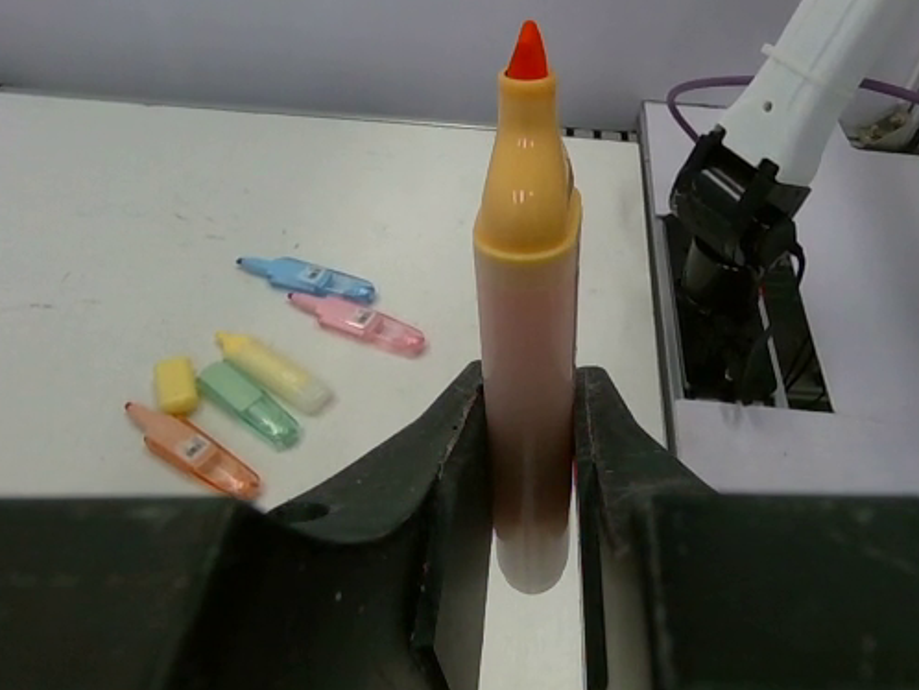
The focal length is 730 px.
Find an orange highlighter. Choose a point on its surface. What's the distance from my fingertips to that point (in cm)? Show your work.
Where the fingertips would meet: at (537, 381), depth: about 14.9 cm
Orange highlighter: at (530, 211), depth: about 9.4 cm
Ahead = object depth - fingertip depth = 9.4 - 14.9 = -5.5 cm
Right of the fingertips: about 0.1 cm
Down from the fingertips: about -2.8 cm
Straight-line distance = sqrt(ahead^2 + right^2 + down^2) = sqrt((-5.5)^2 + 0.1^2 + (-2.8)^2) = 6.2 cm
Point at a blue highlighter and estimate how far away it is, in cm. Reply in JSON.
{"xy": [288, 273], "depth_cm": 56.8}
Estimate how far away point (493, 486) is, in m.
0.08
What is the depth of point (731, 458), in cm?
50.3
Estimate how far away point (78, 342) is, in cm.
51.9
